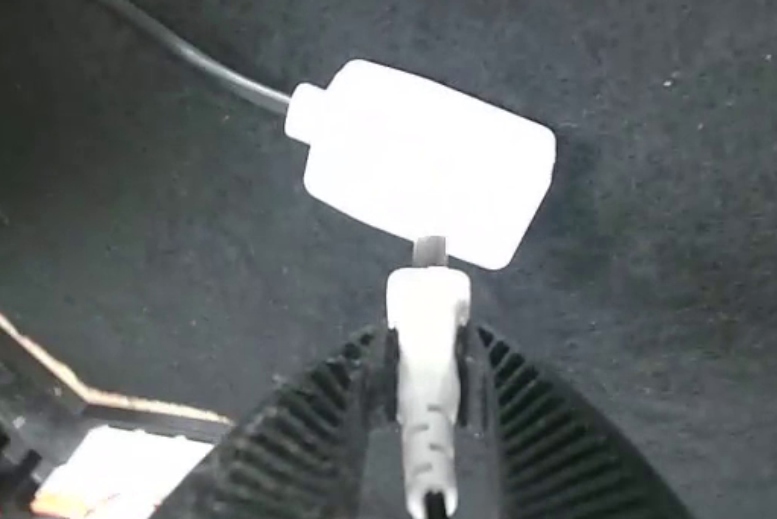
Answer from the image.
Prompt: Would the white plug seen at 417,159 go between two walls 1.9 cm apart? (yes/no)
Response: no

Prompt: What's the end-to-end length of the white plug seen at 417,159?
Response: 6 cm

